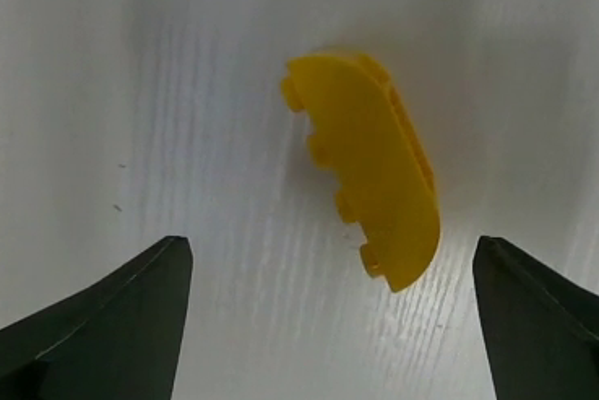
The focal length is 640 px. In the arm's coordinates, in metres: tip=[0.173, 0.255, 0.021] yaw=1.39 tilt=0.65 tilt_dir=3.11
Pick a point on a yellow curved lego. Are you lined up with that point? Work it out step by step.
Yellow curved lego: at (364, 140)
Going straight down, the gripper lands at: (345, 209)
Gap right in the picture: about 0.007 m
Gap up in the picture: about 0.026 m
Picture right, in the arm's axes = (cos(yaw), sin(yaw)) = (cos(1.39), sin(1.39)) = (0.180, 0.984)
Picture up, in the arm's axes = (-sin(yaw), cos(yaw)) = (-0.984, 0.180)
Move = gap right * picture right + gap up * picture up = 0.007 * (0.180, 0.984) + 0.026 * (-0.984, 0.180) = (-0.024, 0.012) m
Goal = tip + move = (0.173, 0.255) + (-0.024, 0.012) = (0.149, 0.267) m
Length of the move = sqrt((-0.024)^2 + 0.012^2) = 0.027 m
Lined up (within 0.02 m)? 0.027 >= 0.02, so no
